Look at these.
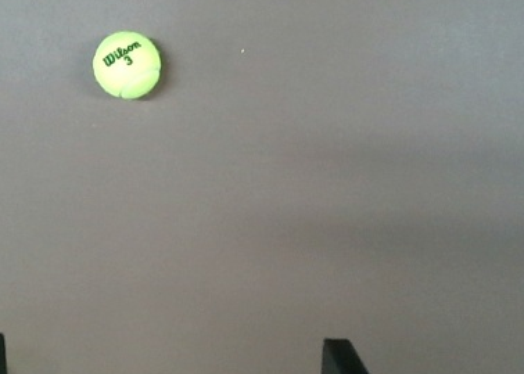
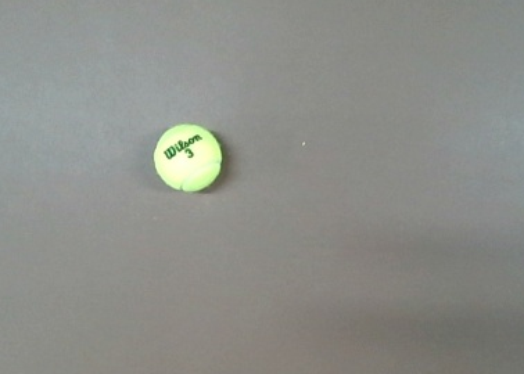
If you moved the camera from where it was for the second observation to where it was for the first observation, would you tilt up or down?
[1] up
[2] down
2
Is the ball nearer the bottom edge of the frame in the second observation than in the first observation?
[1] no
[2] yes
2
